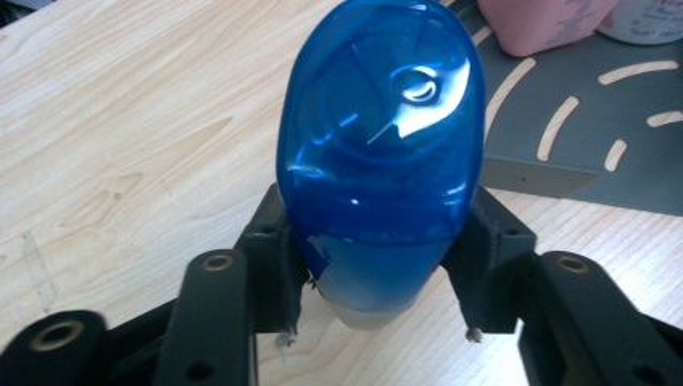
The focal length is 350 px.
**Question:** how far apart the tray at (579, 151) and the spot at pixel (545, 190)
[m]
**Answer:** 0.042m

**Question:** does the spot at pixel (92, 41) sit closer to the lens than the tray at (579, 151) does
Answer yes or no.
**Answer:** no

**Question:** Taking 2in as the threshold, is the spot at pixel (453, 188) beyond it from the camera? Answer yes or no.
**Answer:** yes

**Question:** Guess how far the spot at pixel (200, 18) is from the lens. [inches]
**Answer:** 11.1in

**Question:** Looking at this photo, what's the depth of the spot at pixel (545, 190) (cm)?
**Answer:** 20.6cm

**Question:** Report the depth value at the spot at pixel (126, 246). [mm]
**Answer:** 223mm

